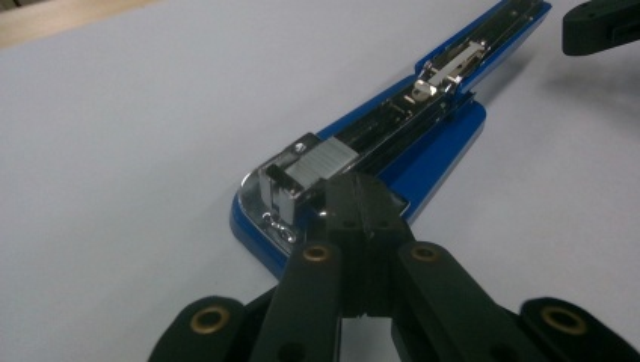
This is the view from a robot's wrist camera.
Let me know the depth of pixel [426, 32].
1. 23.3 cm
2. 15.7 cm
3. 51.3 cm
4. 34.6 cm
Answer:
1
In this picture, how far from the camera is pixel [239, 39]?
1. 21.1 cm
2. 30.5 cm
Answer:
1
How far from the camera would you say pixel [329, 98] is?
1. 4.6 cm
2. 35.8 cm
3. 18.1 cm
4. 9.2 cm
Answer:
3
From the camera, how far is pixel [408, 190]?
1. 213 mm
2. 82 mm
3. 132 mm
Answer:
3
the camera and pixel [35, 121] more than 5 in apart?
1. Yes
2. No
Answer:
1
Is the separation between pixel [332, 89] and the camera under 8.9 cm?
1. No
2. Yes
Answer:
1
